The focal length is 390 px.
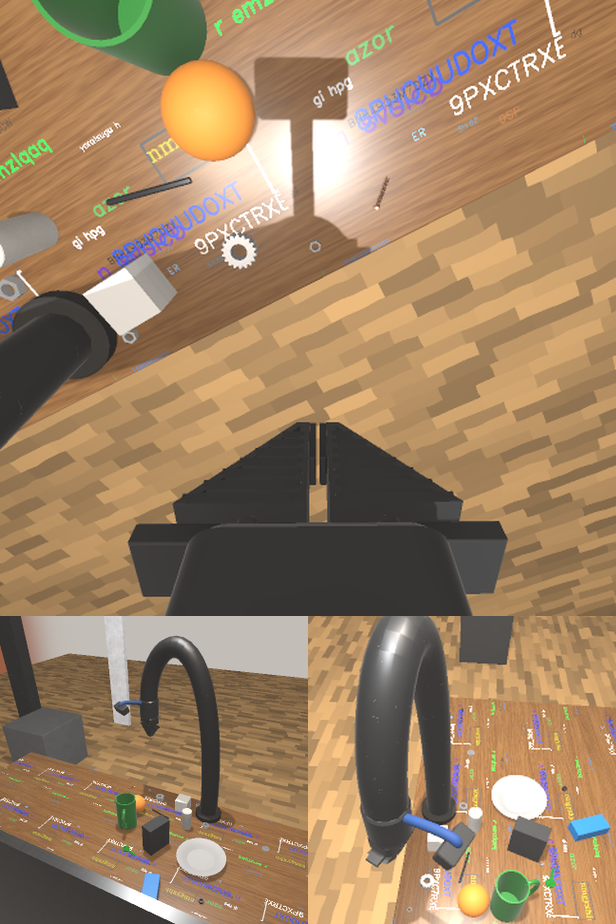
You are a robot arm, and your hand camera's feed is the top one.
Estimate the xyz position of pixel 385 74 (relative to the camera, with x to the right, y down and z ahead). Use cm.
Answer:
(6.2, -18.4, 30.9)

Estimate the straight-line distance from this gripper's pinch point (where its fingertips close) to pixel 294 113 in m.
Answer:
0.27

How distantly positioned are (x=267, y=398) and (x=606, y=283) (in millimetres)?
1014

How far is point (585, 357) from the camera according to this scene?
3.746 feet

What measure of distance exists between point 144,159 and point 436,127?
0.811 ft

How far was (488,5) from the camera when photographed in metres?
0.29

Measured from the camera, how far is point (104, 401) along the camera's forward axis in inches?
47.80

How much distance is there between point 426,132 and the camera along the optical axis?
325mm

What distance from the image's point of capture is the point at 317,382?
3.883 feet

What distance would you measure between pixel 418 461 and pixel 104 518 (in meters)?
1.13

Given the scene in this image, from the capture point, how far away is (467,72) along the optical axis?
0.31 metres

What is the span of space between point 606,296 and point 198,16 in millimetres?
1214

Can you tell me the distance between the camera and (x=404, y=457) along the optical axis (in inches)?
51.18

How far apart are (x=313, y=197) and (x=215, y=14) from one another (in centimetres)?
15.1

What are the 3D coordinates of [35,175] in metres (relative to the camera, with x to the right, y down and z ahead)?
(-0.232, -0.113, 0.343)

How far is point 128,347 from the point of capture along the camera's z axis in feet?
1.34

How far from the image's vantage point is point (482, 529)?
9.8 cm

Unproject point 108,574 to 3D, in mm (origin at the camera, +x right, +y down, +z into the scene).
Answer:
(-769, 1031, 1541)

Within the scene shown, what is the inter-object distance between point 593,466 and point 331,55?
157.7cm
